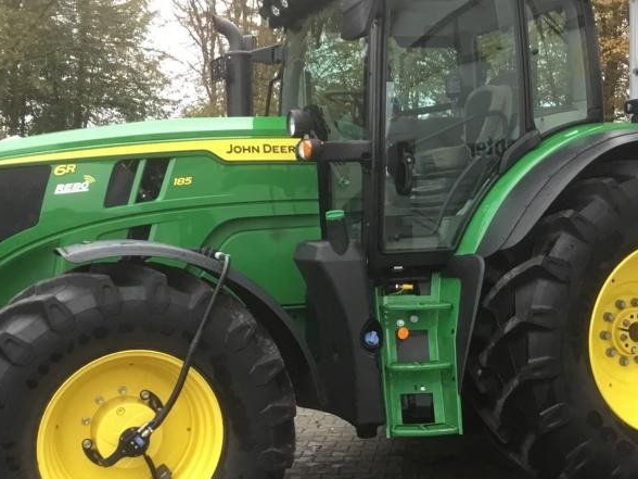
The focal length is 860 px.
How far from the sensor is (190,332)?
10.5 feet

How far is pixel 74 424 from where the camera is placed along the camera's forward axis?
10.6ft

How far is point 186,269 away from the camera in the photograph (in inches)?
133

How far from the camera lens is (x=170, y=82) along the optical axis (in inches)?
884

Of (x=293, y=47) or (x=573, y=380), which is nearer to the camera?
(x=573, y=380)

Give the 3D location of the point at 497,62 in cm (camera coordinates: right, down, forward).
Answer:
(82, -81, 392)

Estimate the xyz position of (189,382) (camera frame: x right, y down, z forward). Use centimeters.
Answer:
(-49, 54, 329)

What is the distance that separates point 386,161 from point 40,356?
1.59 m

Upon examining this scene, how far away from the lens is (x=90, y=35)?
86.4ft

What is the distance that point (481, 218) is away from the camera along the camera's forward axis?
376 centimetres

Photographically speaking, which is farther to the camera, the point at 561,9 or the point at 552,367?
the point at 561,9

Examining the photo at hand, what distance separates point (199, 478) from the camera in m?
3.29

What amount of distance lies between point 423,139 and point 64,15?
2476cm

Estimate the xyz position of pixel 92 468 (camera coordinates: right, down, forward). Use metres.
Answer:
(-0.83, 0.85, 3.24)

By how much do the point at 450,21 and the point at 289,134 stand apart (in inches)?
35.6

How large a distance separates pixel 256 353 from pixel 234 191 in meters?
0.86

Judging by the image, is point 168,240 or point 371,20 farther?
point 168,240

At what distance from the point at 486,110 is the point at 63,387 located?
2165mm

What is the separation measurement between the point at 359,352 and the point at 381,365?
0.11 metres

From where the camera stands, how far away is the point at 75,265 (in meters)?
3.32

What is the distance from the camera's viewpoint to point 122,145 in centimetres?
371
